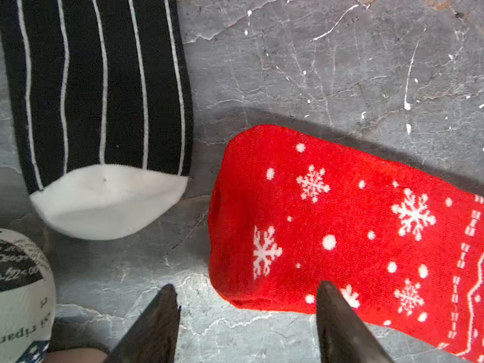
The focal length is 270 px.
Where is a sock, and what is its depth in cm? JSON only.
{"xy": [448, 266], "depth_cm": 15.4}
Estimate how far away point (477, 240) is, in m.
0.157
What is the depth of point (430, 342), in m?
0.153
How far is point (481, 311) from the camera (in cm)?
15.8
